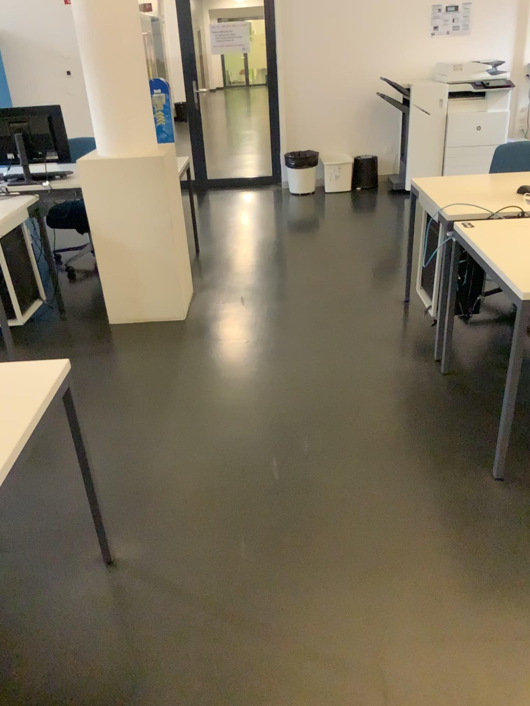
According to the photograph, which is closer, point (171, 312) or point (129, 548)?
point (129, 548)

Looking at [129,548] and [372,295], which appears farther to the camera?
[372,295]

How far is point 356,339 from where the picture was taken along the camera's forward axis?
10.5ft

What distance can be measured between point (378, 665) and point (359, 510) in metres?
0.57

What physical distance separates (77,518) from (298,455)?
2.79 ft

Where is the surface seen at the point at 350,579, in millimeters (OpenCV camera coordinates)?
(261, 704, 1775)

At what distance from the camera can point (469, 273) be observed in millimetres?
2766

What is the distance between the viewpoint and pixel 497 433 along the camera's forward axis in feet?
7.15

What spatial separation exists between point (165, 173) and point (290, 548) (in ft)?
7.12

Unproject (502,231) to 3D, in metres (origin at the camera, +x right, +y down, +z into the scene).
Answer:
(0.96, -0.46, 2.38)

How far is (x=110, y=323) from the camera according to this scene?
11.7ft

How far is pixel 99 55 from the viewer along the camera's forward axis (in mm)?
2998

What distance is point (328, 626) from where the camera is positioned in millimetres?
1637

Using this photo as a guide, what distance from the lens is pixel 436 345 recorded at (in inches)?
113

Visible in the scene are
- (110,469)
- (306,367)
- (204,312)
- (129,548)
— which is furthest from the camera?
(204,312)

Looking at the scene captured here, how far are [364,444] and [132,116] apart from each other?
7.00 feet

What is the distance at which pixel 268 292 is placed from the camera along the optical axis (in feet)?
12.7

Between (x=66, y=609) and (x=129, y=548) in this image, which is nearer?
(x=66, y=609)

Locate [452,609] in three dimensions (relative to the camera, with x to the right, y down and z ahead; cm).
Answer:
(53, 74, 166)

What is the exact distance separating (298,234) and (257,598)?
3.66 meters

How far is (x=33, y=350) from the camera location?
329 centimetres

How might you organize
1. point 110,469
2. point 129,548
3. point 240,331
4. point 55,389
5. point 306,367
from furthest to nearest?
point 240,331 → point 306,367 → point 110,469 → point 129,548 → point 55,389

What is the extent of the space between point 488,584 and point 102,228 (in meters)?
2.63
